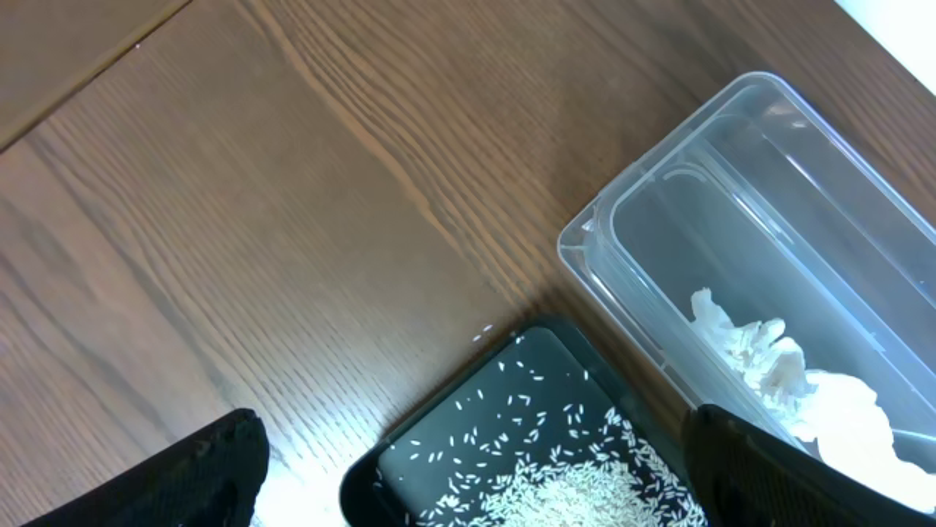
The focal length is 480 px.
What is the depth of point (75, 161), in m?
0.37
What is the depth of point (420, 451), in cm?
33.3
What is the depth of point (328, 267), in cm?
35.5
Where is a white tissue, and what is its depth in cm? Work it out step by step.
Position in the image: (824, 407)
Edges: (790, 431), (838, 373)
Span in pixels = √((838 - 790)² + (431 - 373)²) = 75 px
Physical span ≈ 4.9 cm
Depth = focal length × physical span / span in pixels = 480 × 4.9 / 75 = 31.4 cm
